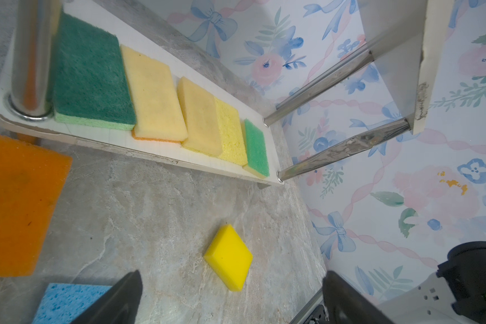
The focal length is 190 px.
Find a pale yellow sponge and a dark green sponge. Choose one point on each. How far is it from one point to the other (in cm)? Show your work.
Pale yellow sponge: at (197, 102), depth ≈ 31.6 cm
Dark green sponge: at (90, 95), depth ≈ 19.3 cm
Difference in the image plane ≈ 9.4 cm
Depth difference = 31.6 - 19.3 = 12.3 cm
Straight-line distance = √(difference in the image plane² + depth difference²) = √(9.4² + 12.3²) = 15.5 cm
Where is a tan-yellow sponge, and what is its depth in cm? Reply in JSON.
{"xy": [233, 144], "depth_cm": 36.3}
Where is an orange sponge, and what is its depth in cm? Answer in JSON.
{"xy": [15, 172], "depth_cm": 18.2}
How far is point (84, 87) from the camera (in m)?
0.192
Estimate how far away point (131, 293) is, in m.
0.084
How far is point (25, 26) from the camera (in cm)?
11.4
